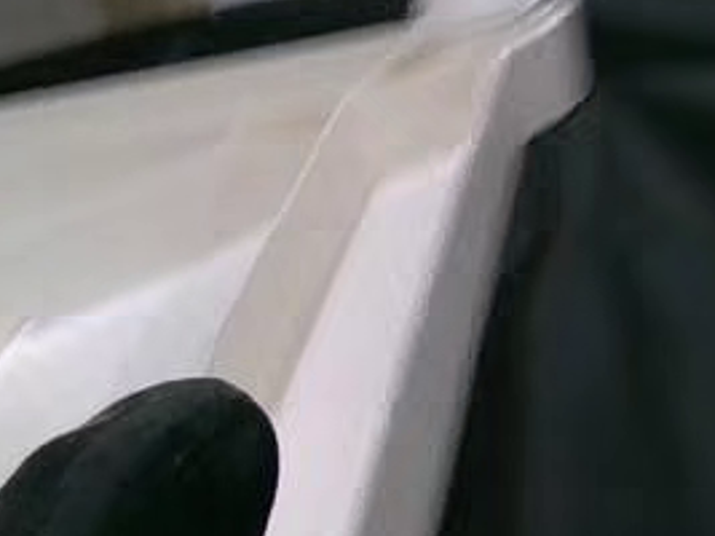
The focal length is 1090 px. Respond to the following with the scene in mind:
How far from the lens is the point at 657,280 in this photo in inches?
10.85

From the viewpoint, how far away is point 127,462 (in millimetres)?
83

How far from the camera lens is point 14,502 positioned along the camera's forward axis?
81 mm

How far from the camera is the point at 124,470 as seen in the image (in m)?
0.08

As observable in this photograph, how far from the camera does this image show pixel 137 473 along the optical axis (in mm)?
82

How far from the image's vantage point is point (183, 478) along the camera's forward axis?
0.09 m

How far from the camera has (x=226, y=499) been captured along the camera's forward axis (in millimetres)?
91
